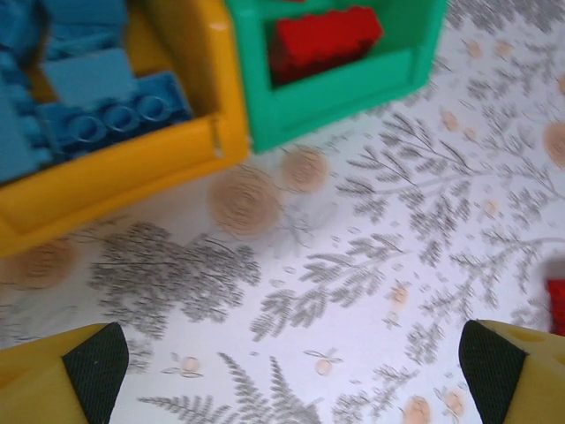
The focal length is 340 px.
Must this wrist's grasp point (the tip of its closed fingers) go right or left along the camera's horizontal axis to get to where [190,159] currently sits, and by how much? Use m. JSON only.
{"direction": "left", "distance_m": 0.046}

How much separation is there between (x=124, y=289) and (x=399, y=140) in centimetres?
19.2

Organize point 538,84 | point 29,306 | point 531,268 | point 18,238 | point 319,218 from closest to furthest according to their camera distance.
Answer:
point 18,238, point 29,306, point 319,218, point 531,268, point 538,84

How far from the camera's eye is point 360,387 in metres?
0.198

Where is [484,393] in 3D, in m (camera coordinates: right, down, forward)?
(0.049, 0.044, 0.084)

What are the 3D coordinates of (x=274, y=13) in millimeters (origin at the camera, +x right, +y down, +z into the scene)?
(-7, -129, 222)

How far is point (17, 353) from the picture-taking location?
0.073 meters

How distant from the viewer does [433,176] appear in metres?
0.235

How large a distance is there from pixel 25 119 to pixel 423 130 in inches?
9.05

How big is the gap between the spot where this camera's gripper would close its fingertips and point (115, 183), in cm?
10.3

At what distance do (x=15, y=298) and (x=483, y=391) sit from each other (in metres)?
0.195

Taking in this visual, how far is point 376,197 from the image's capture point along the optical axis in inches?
8.71

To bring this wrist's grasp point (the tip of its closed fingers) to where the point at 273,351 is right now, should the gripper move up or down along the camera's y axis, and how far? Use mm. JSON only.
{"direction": "down", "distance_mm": 42}

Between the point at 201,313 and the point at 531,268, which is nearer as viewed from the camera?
the point at 201,313

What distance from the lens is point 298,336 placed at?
0.635 feet

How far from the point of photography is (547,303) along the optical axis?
241 millimetres

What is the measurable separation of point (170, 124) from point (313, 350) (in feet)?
0.473

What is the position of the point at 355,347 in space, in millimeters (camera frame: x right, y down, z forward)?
(41, 79, 201)

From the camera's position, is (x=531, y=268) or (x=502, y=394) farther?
(x=531, y=268)

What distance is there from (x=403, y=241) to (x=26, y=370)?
0.199 m

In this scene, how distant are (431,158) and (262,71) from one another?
0.145 metres

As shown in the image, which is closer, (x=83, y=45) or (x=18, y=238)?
(x=18, y=238)

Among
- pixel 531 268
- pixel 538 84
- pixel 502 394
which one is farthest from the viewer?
pixel 538 84

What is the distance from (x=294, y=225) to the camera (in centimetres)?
20.4

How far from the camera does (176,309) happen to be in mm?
180

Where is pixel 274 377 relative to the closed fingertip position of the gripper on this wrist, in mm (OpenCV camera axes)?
(-8, 55, 93)

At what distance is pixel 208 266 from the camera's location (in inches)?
7.39
